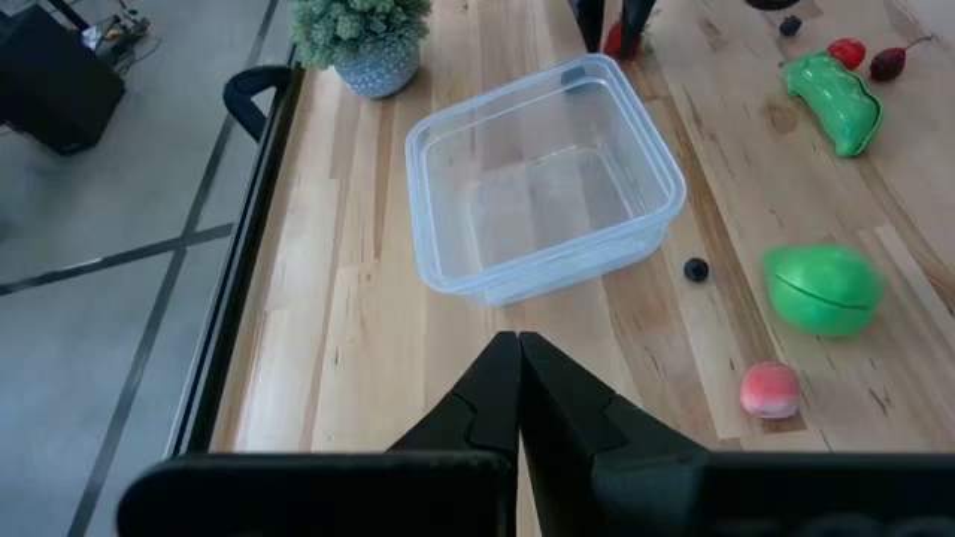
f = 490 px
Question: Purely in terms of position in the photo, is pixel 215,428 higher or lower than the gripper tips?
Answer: Lower.

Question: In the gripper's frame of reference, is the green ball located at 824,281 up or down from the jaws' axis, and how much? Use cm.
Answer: 3.1 cm down.

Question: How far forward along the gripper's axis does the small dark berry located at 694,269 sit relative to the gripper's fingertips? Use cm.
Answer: 19.3 cm.

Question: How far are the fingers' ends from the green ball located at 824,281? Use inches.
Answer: 8.3 in.

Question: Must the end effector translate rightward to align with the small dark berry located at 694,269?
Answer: Yes.

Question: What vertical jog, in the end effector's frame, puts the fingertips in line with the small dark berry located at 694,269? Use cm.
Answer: 4.7 cm down.

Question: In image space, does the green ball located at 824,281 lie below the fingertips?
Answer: No.

